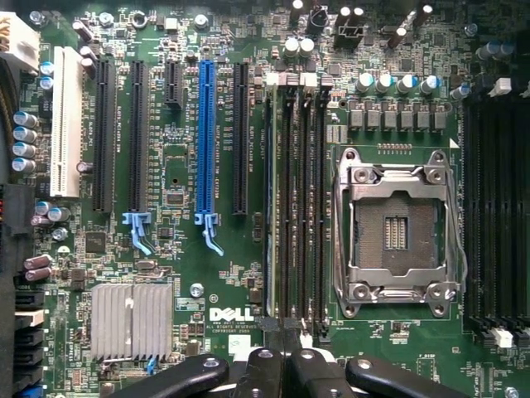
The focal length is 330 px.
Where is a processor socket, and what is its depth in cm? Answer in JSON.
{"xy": [396, 232], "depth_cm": 20.1}
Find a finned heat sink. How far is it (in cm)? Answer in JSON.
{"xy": [131, 319], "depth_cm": 19.0}
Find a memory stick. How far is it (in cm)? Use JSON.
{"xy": [271, 199], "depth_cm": 19.5}
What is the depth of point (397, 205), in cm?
20.1
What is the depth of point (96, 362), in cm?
19.6
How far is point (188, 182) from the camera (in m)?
0.201
